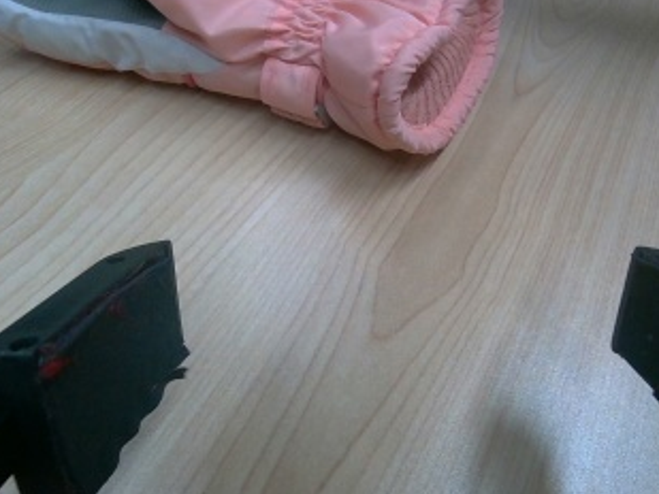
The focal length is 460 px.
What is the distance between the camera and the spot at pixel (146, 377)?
Roughly 7.9 centimetres
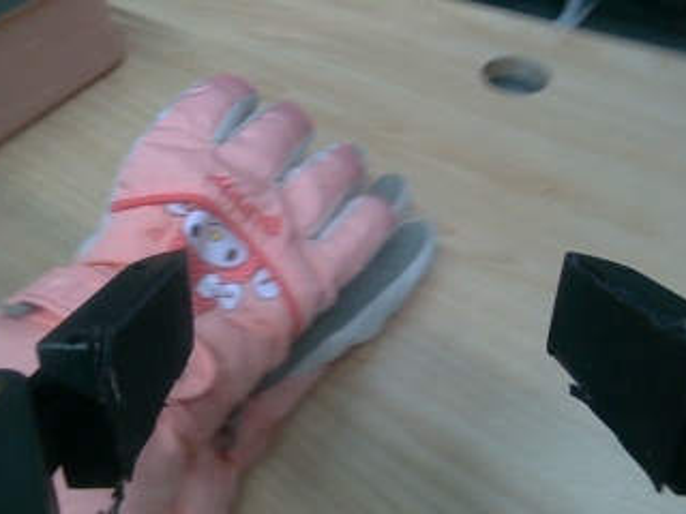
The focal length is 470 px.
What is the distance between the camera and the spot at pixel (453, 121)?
Roughly 32.6 centimetres
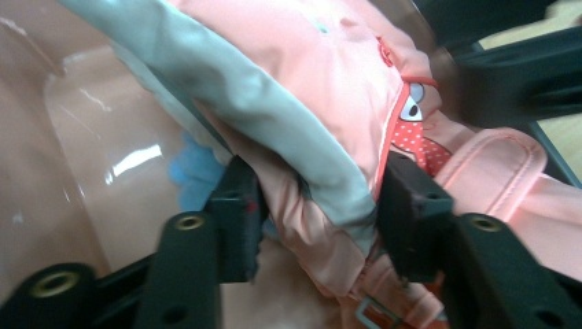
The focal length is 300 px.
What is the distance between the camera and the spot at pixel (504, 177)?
Roughly 9.2 centimetres
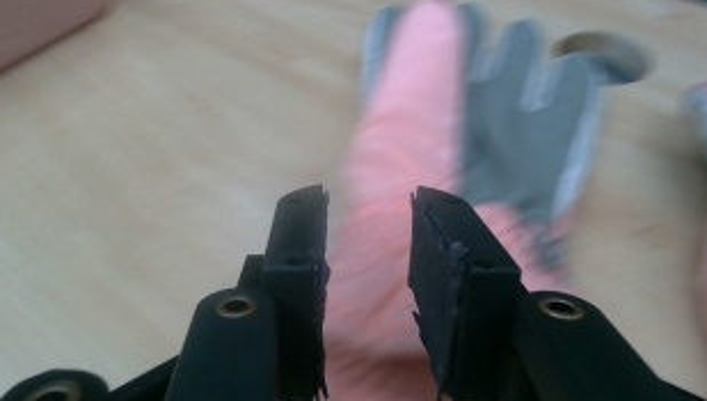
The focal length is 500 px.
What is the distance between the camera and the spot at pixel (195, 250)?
Roughly 21.1 centimetres
